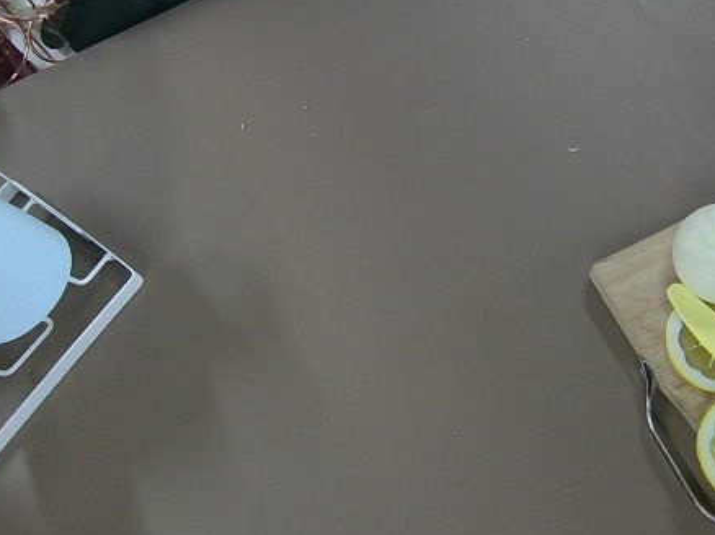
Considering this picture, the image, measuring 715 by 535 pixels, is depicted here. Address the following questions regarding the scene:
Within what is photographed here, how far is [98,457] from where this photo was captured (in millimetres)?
474

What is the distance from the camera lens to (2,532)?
46.8 cm

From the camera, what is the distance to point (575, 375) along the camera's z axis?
438 mm

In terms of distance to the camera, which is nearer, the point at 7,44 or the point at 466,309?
the point at 466,309

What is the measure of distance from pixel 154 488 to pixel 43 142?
0.893 feet

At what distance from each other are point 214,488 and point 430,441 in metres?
0.13

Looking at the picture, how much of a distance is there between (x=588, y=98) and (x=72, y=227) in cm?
35.9

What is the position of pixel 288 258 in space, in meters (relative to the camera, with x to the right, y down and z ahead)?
(-0.045, -0.006, 0.500)

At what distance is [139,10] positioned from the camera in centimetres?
59.2

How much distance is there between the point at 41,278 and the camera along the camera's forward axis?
426 millimetres

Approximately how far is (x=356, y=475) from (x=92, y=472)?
161mm

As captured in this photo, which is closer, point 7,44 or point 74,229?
point 74,229

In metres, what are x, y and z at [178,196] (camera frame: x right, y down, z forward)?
(-0.123, -0.049, 0.532)

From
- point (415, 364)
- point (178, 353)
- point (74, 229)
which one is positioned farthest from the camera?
point (74, 229)

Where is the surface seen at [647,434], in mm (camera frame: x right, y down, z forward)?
(161, 93, 418)

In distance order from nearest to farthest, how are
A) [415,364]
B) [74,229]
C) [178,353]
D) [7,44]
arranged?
[415,364] < [178,353] < [74,229] < [7,44]

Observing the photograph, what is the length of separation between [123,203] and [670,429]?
1.253 feet

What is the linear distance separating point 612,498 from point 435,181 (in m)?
0.22

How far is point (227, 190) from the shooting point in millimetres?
526

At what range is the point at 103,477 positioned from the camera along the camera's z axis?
1.538 feet

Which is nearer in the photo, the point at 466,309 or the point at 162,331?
the point at 466,309

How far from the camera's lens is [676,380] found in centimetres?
41.0

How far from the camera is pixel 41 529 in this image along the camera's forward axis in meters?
0.46
